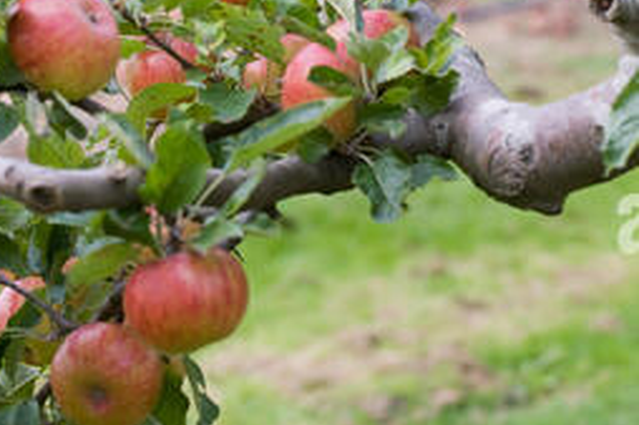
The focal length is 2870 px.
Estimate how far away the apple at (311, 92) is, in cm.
187.5
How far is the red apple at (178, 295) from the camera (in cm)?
178.0
